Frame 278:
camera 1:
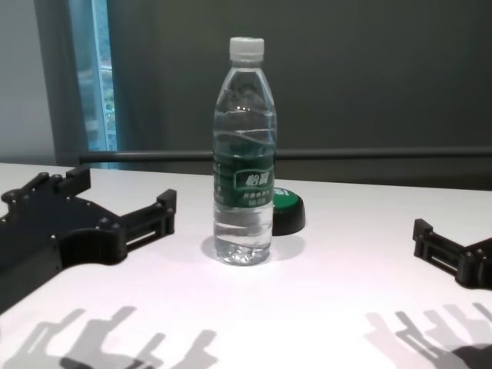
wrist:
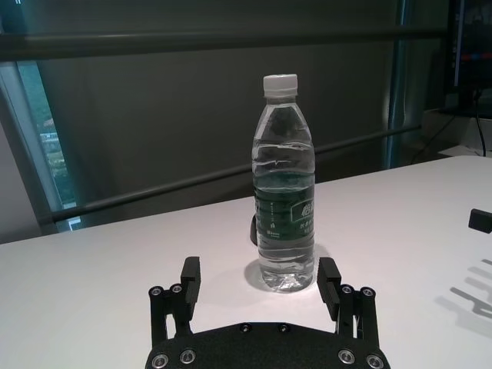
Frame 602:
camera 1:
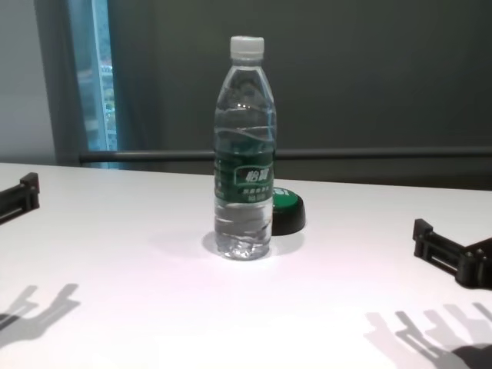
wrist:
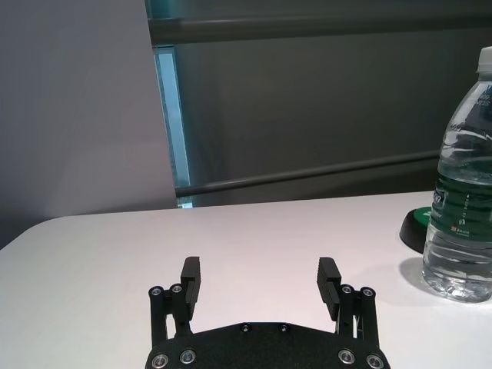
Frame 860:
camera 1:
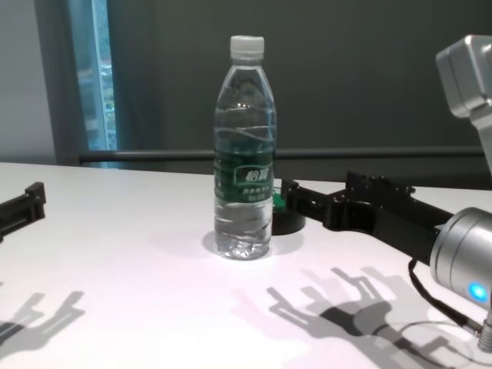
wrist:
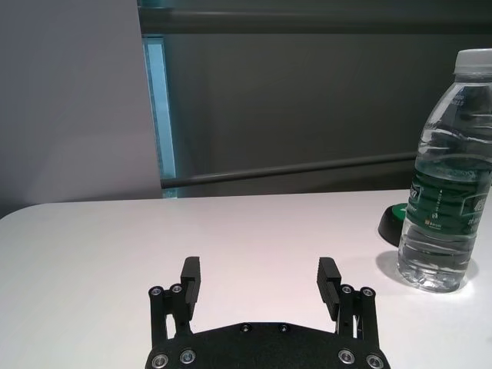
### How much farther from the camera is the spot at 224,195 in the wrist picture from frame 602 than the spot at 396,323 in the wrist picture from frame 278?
585 millimeters

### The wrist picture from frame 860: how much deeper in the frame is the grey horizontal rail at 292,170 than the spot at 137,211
~342 millimeters

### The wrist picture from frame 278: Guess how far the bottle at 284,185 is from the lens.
~285 millimeters

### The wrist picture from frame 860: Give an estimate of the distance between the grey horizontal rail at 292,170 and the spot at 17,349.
~681 millimeters

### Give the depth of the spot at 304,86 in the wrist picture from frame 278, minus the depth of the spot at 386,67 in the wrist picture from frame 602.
143 millimeters

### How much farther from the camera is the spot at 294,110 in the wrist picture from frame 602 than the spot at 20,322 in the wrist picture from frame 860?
566 millimeters

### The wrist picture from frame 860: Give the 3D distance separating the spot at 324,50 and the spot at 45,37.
~652 millimeters

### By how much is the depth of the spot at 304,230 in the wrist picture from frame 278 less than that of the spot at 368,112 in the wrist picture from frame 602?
567 millimeters

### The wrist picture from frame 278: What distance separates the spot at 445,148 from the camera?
~968 millimeters

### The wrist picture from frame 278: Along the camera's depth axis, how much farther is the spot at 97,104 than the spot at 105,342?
~480 millimeters

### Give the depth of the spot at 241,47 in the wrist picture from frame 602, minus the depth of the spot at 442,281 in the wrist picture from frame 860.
476 millimeters

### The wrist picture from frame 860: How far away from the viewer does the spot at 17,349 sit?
~247 millimeters

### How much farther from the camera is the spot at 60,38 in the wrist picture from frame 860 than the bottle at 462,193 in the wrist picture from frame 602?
185 millimeters

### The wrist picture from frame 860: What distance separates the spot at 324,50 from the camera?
~812 millimeters

